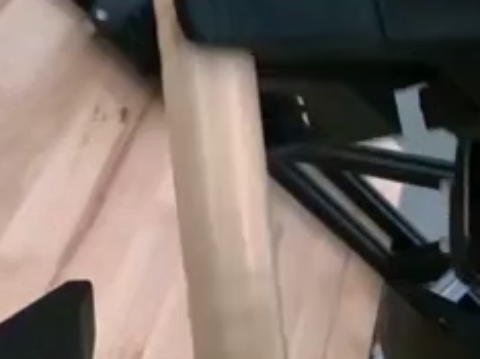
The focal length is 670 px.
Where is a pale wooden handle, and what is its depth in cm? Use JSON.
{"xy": [210, 83], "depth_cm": 11.8}
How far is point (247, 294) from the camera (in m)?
0.117
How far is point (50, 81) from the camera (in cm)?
52.7
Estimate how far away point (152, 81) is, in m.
0.597
